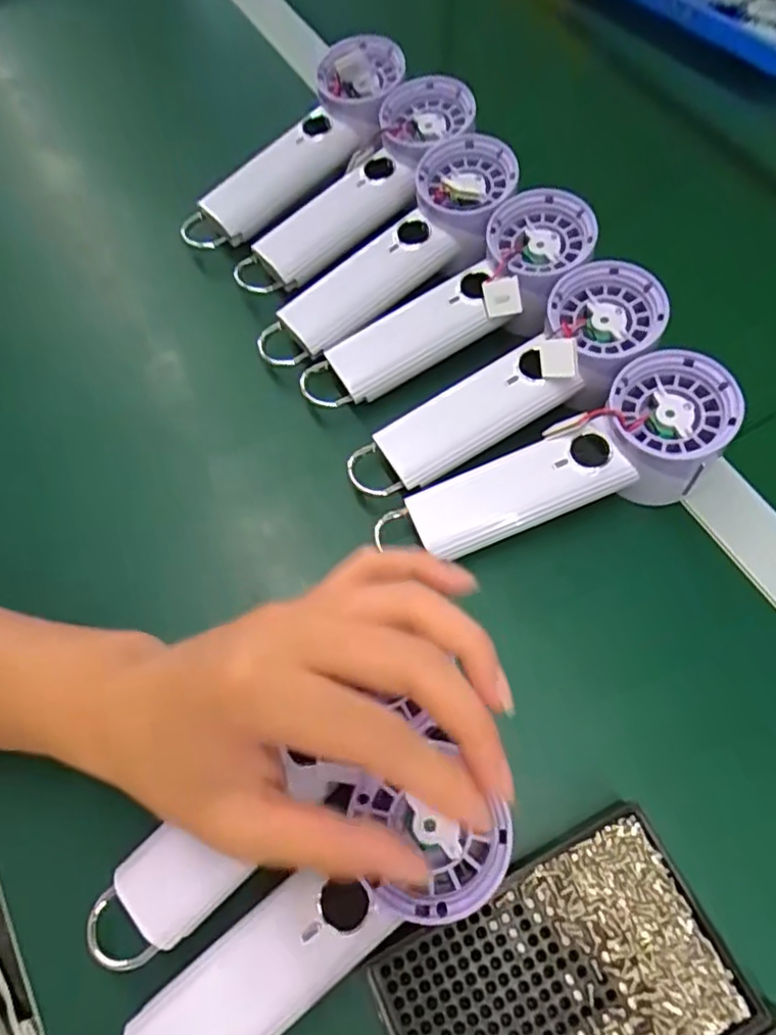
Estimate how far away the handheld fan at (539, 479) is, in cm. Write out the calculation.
Edge pixels: (437, 557), (734, 377)
Actual size ≈ 18.7 cm
Size in pixels = √((734 − 437)² + (557 − 377)²) = 347 px
Focal length ≈ 640 px
Distance from the camera = focal length × actual size ÷ size in pixels = 640 × 18.7 ÷ 347 = 34.5 cm
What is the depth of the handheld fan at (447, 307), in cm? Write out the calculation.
Edge pixels: (324, 409), (579, 197)
Actual size ≈ 20.1 cm
Size in pixels = √((579 − 324)² + (409 − 197)²) = 332 px
Distance from the camera = focal length × actual size ÷ size in pixels = 640 × 20.1 ÷ 332 = 38.7 cm
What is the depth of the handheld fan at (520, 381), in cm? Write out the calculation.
Edge pixels: (376, 497), (649, 272)
Actual size ≈ 19.6 cm
Size in pixels = √((649 − 376)² + (497 − 272)²) = 354 px
Distance from the camera = focal length × actual size ÷ size in pixels = 640 × 19.6 ÷ 354 = 35.4 cm
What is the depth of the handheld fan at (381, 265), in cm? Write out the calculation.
Edge pixels: (502, 140), (290, 366)
Actual size ≈ 19.7 cm
Size in pixels = √((502 − 290)² + (366 − 140)²) = 310 px
Distance from the camera = focal length × actual size ÷ size in pixels = 640 × 19.7 ÷ 310 = 40.7 cm
